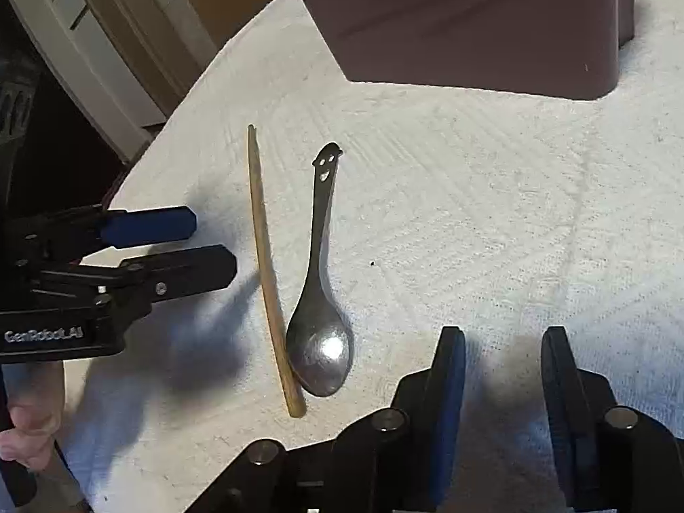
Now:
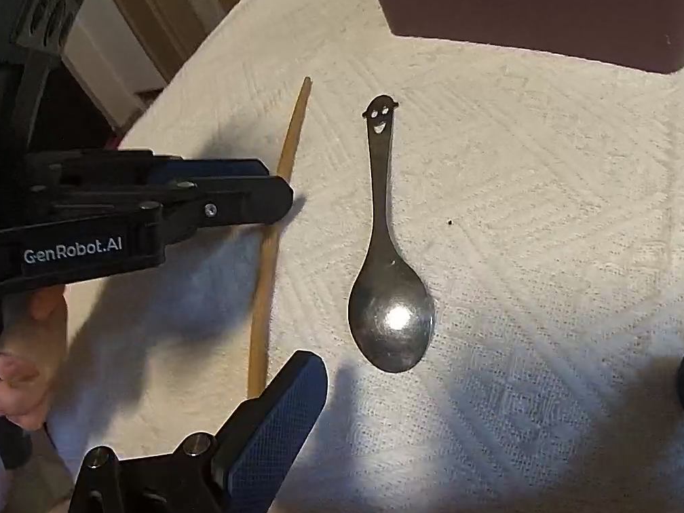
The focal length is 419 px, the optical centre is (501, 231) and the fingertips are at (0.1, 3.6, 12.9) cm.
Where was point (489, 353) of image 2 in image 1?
[394, 382]
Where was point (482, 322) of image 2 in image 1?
[390, 355]
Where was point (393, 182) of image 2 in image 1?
[331, 227]
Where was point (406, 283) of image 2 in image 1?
[331, 321]
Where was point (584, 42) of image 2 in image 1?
[511, 76]
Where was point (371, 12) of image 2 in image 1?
[333, 57]
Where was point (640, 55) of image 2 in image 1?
[563, 84]
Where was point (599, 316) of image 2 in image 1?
[491, 351]
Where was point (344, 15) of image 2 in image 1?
[308, 62]
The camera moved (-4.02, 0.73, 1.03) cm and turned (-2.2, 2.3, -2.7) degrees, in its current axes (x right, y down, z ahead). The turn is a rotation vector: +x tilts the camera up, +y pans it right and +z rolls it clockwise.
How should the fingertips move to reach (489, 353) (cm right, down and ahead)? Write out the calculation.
Same point in image 1: (394, 382)
Lens distortion: small
With the camera's turn undone = (394, 382) rotated by (2.2, -2.3, 2.7) degrees = (371, 360)
Disparity in x = 371 - 489 = -118 px
Pixels from centre = 371 - 501 = -130 px
Depth = (focal length * move right - pixels from centre * move ahead) / disparity = (419 * (-4.02) - (-130) * 1.03) / (-118) = (-1684.38 - (-133.9)) / (-118) = -1550.48 / (-118) = 13.1 cm
Right of the camera = (x - centre x) * depth / focal length = (489 - 501) * 13.1 / 419 = -0.4 cm
Down from the camera = (y - centre y) * depth / focal length = (353 - 231) * 13.1 / 419 = 3.8 cm
Offset = (right, down, depth) - fingertips = (-0.4, 3.8, 13.1) - (0.1, 3.6, 12.9) = (-0.5, 0.2, 0.2) cm
Between the fingers? yes
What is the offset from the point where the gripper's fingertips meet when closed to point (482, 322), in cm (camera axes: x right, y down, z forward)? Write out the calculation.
Same point in image 1: (390, 355)
Lens distortion: small
With the camera's turn undone = (390, 355) rotated by (2.2, -2.3, 2.7) degrees = (368, 333)
Disparity in x = 368 - 482 = -114 px
Pixels from centre = 368 - 501 = -133 px
Depth = (focal length * move right - pixels from centre * move ahead) / disparity = (419 * (-4.02) - (-133) * 1.03) / (-114) = (-1684.38 - (-136.99)) / (-114) = -1547.39 / (-114) = 13.6 cm
Right of the camera = (x - centre x) * depth / focal length = (482 - 501) * 13.6 / 419 = -0.6 cm
Down from the camera = (y - centre y) * depth / focal length = (322 - 231) * 13.6 / 419 = 3.0 cm
Offset = (right, down, depth) - fingertips = (-0.6, 3.0, 13.6) - (0.1, 3.6, 12.9) = (-0.7, -0.6, 0.7) cm
Between the fingers? maybe
